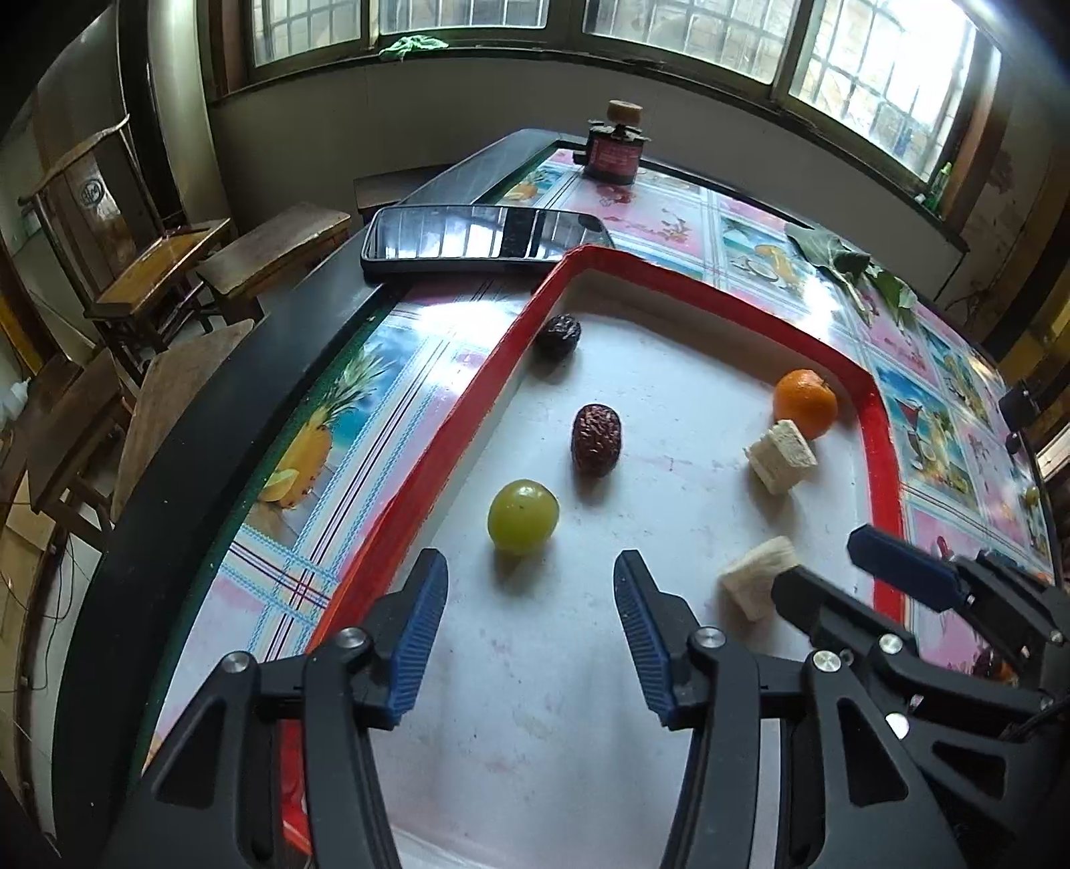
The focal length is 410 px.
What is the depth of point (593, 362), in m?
0.200
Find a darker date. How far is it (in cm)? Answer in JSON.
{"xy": [559, 336], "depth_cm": 18.8}
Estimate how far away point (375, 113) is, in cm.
87.8
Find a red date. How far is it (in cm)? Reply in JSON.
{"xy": [596, 440], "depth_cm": 15.6}
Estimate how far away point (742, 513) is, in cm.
16.2
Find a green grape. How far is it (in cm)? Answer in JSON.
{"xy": [523, 517], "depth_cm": 13.3}
